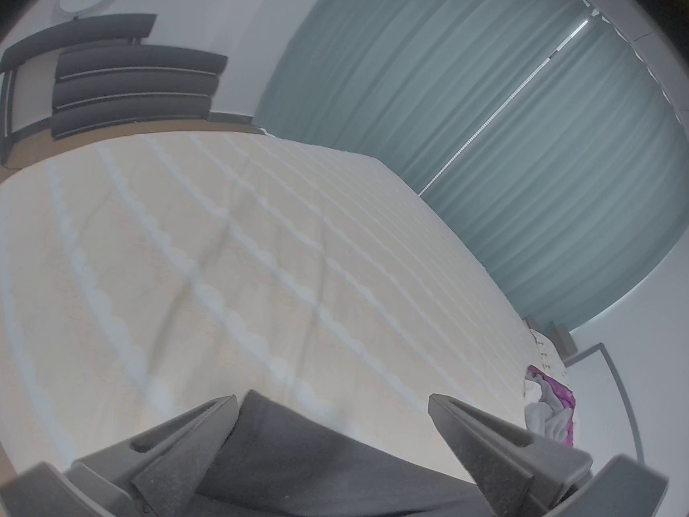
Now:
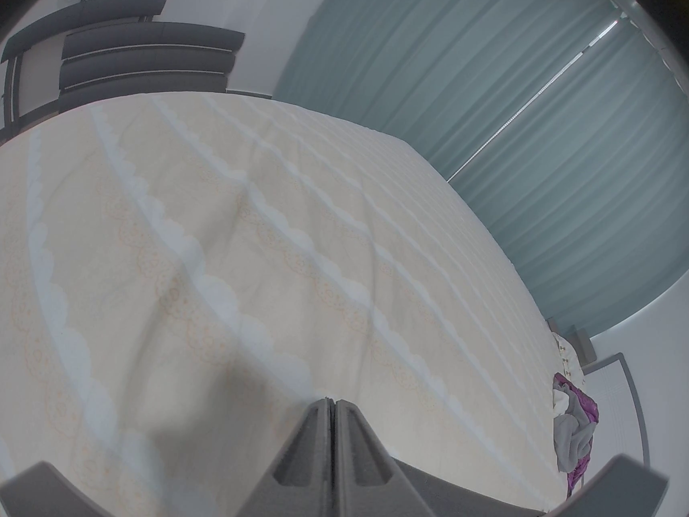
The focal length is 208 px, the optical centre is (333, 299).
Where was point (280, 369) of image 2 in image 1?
[249, 342]
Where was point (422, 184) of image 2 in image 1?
[387, 201]
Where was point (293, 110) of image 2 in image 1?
[268, 143]
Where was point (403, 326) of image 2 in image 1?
[345, 318]
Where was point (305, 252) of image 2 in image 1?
[269, 268]
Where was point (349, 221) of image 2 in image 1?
[306, 242]
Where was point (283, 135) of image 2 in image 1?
[257, 171]
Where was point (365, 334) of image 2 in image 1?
[311, 322]
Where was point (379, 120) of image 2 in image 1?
[355, 138]
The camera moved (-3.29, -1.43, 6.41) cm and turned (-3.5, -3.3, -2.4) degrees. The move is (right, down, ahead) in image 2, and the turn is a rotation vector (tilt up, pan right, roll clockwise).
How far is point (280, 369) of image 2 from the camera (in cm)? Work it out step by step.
Same point in image 1: (249, 342)
Lens distortion: small
Without the rotation = (249, 342) rotated by (3.5, 3.3, 2.4) degrees = (262, 325)
Shift in y = 325 - 369 = -44 px
Pixels from centre = 325 - 299 = 26 px
Depth = (focal length * move down - pixels from centre * move ahead) / shift = (208 * (-1.43) - 26 * 6.41) / (-44) = (-297.44 - 166.66) / (-44) = -464.1 / (-44) = 10.5 cm
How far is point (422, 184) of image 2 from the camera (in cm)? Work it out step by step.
Same point in image 1: (387, 201)
Lens distortion: too large to triangulate
Depth by eye ~ 51.0 cm
